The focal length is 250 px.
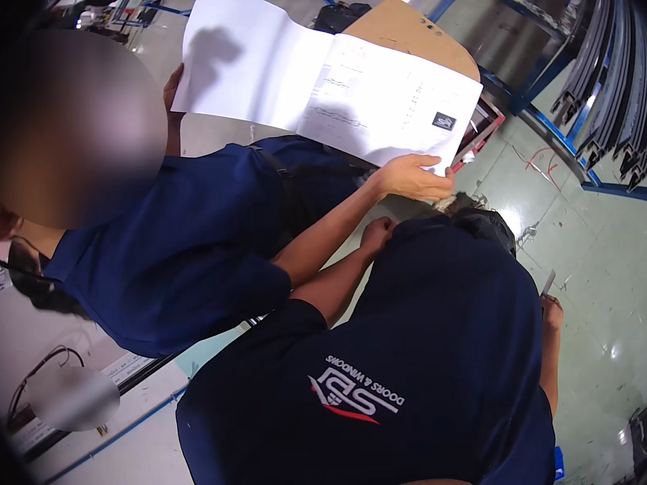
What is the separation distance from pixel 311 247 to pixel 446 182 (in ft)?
0.869

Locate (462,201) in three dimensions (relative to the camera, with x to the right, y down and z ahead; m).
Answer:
(0.727, -0.218, 1.149)

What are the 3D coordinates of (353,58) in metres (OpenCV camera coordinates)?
(0.064, -0.456, 0.487)

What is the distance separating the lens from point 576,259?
0.874 meters

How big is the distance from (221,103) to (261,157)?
15.7 cm

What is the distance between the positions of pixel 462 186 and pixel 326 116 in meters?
0.930

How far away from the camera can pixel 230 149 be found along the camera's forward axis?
18.87 inches

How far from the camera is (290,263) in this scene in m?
0.412

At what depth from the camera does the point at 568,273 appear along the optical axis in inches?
36.07

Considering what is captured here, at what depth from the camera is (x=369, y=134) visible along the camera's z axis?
54.6 centimetres

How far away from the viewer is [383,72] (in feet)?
1.589

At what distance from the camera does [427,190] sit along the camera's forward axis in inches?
16.02

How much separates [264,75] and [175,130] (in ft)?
0.775

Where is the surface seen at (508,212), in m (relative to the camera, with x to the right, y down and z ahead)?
(0.978, -0.167, 1.052)

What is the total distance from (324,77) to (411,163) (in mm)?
329

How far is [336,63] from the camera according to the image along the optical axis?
50.1cm

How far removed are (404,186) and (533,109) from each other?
1.045 metres

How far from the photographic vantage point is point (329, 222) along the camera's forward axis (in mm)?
419
